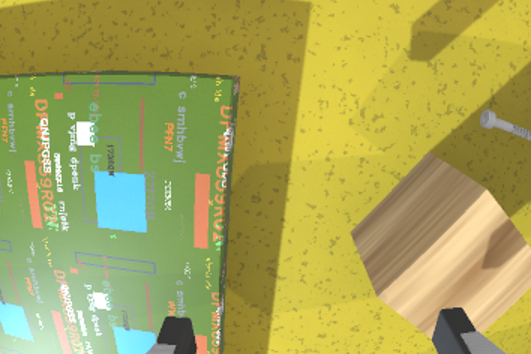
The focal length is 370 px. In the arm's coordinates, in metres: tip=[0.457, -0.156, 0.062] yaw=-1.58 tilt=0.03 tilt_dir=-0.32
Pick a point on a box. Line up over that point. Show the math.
Box: at (96, 216)
Where the gripper would land: (303, 240)
Error right in the picture ≈ -0.079 m
Error up in the picture ≈ 0.021 m
Picture right, in the arm's axes = (cos(yaw), sin(yaw)) = (cos(-1.58), sin(-1.58)) = (-0.009, -1.000)
Picture up, in the arm's axes = (-sin(yaw), cos(yaw)) = (1.000, -0.009)
Move = error right * picture right + error up * picture up = -0.079 * (-0.009, -1.000) + 0.021 * (1.000, -0.009) = (0.022, 0.079) m
New position = tip + move = (0.457, -0.156) + (0.022, 0.079) = (0.479, -0.077) m
Length of the move = sqrt(0.022^2 + 0.079^2) = 0.082 m
Lined up to begin with (within 0.02 m)? 0.082 >= 0.02, so no
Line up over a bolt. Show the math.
Bolt: at (507, 126)
Where the gripper would land: (303, 240)
Error right in the picture ≈ 0.086 m
Error up in the picture ≈ 0.053 m
Picture right, in the arm's axes = (cos(yaw), sin(yaw)) = (cos(-1.58), sin(-1.58)) = (-0.009, -1.000)
Picture up, in the arm's axes = (-sin(yaw), cos(yaw)) = (1.000, -0.009)
Move = error right * picture right + error up * picture up = 0.086 * (-0.009, -1.000) + 0.053 * (1.000, -0.009) = (0.052, -0.086) m
New position = tip + move = (0.457, -0.156) + (0.052, -0.086) = (0.509, -0.242) m
Length of the move = sqrt(0.052^2 + (-0.086)^2) = 0.100 m
Lined up to begin with (within 0.02 m)? 0.100 >= 0.02, so no
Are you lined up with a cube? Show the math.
Cube: at (444, 249)
Where the gripper would land: (303, 240)
Error right in the picture ≈ 0.040 m
Error up in the picture ≈ 0.019 m (as if seen from straight overhead; perspective puts the point's pixel below the landing spot)
Picture right, in the arm's axes = (cos(yaw), sin(yaw)) = (cos(-1.58), sin(-1.58)) = (-0.009, -1.000)
Picture up, in the arm's axes = (-sin(yaw), cos(yaw)) = (1.000, -0.009)
Move = error right * picture right + error up * picture up = 0.040 * (-0.009, -1.000) + 0.019 * (1.000, -0.009) = (0.019, -0.040) m
New position = tip + move = (0.457, -0.156) + (0.019, -0.040) = (0.476, -0.196) m
Length of the move = sqrt(0.019^2 + (-0.040)^2) = 0.044 m
Lined up (within 0.02 m)? 0.044 >= 0.02, so no
